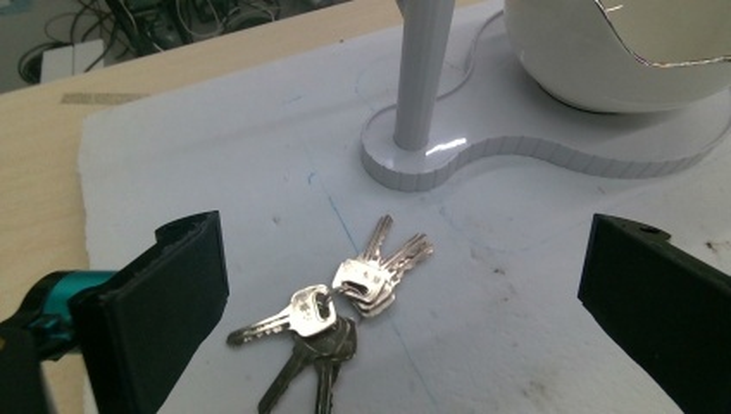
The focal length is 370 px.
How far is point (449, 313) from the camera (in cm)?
17.6
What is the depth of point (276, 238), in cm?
19.8
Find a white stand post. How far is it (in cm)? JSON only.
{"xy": [428, 47], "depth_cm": 16.2}
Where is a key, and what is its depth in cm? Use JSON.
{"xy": [307, 316], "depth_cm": 17.3}
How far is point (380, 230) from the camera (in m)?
0.199
